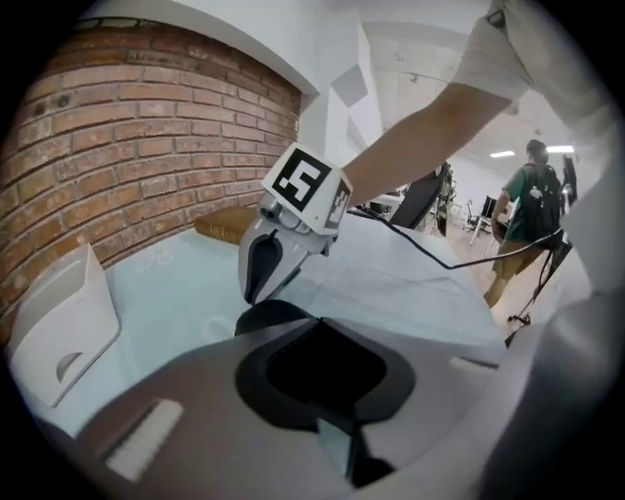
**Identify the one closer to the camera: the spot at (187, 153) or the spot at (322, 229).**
the spot at (322, 229)

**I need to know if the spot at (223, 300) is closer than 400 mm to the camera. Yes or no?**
yes

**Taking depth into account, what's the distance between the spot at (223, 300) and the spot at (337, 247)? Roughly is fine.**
265 mm

